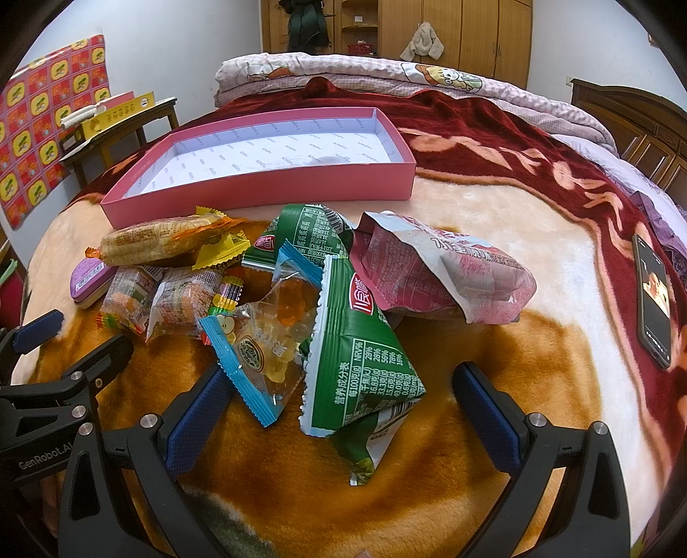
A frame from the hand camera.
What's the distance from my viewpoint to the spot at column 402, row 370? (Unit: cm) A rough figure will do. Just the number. 7
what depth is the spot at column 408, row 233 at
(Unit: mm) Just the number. 87
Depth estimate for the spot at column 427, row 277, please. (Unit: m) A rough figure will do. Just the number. 0.08
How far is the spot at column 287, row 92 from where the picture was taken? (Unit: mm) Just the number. 667
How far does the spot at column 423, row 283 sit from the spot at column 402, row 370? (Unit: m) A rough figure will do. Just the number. 0.03
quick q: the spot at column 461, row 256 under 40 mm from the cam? no
